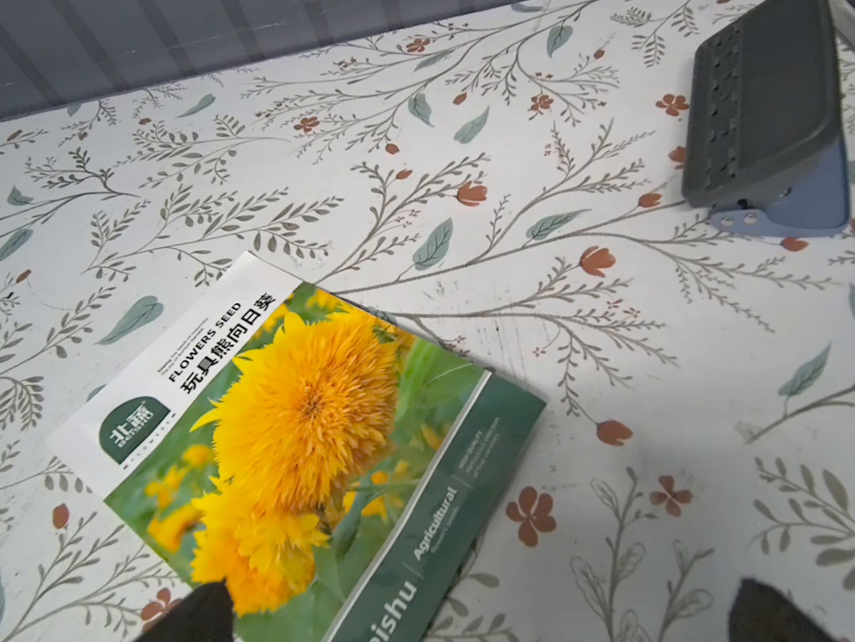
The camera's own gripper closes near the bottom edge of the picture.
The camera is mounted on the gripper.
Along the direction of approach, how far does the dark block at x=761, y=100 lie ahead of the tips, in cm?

Around 17.6 cm

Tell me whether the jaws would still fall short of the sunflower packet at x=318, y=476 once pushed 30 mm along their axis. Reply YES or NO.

YES

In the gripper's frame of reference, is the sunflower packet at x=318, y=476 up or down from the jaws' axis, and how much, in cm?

4.6 cm down

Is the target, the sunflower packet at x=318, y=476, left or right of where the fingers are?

Left

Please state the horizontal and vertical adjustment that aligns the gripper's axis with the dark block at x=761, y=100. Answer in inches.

4.6 in right; 2.7 in up

